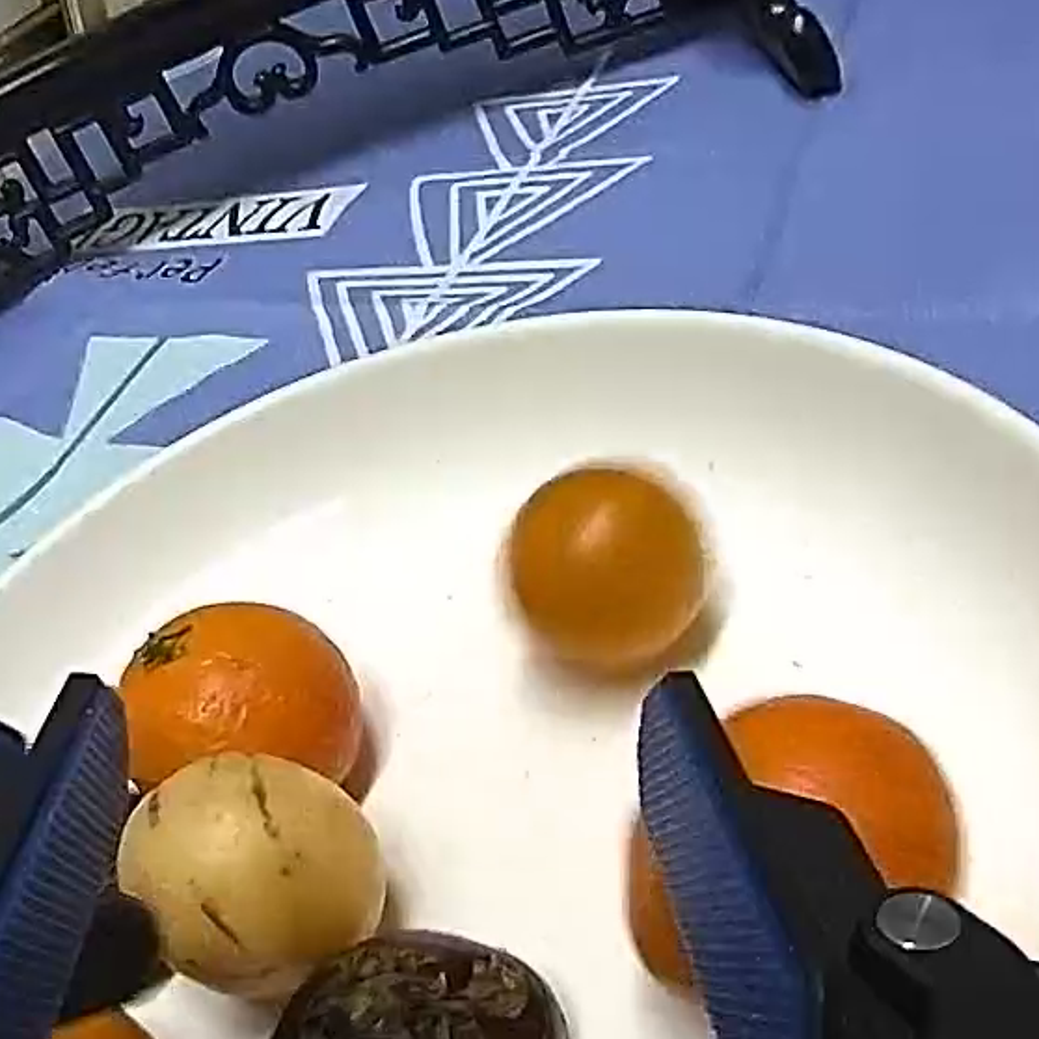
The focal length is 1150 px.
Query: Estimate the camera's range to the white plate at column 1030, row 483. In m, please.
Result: 0.165
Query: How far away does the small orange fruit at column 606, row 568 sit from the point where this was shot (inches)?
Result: 7.2
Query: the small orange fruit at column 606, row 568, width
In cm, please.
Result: 3.4
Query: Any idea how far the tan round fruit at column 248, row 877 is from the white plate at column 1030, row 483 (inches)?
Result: 5.4
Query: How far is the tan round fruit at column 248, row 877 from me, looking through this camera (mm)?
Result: 157
